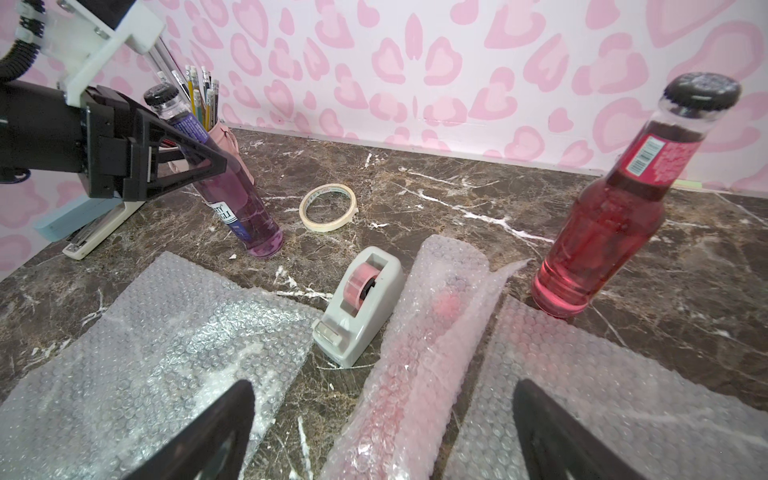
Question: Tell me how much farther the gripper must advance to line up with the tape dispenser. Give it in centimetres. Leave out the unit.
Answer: 16.7

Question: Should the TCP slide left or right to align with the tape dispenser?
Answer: left

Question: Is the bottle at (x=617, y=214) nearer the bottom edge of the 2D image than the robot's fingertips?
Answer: no

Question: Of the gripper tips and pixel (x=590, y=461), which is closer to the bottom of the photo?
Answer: pixel (x=590, y=461)

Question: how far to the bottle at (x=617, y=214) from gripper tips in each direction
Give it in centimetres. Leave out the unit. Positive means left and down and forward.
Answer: [-16.3, -2.0, +11.4]

